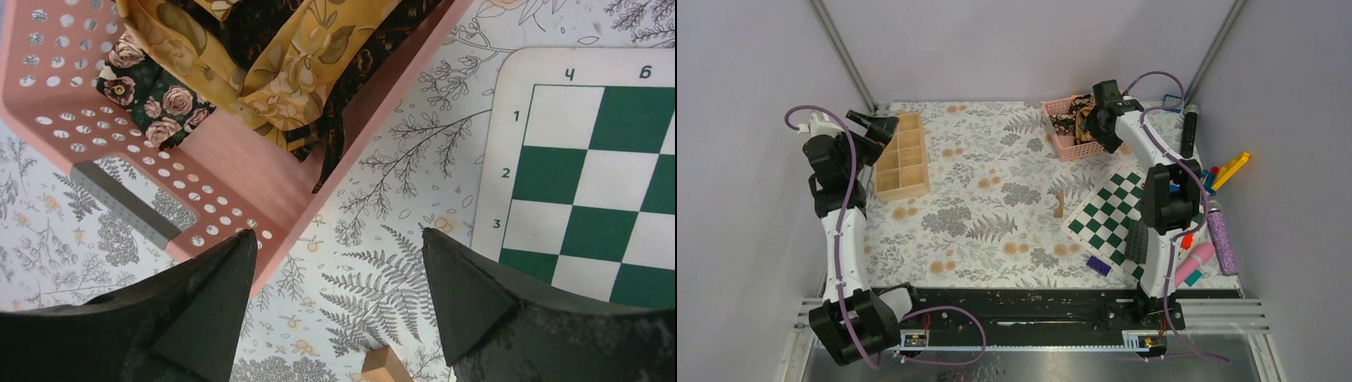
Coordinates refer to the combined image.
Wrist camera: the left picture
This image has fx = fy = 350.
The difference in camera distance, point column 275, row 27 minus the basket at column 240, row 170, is -8.1 cm.
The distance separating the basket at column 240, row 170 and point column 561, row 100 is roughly 23.1 cm.
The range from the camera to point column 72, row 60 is 23.5 cm.
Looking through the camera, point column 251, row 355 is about 35.3 cm away.
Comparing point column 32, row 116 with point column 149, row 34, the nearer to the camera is point column 149, row 34.
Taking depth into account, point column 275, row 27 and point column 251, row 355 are 30.9 cm apart.
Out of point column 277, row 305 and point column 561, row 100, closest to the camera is point column 561, row 100.
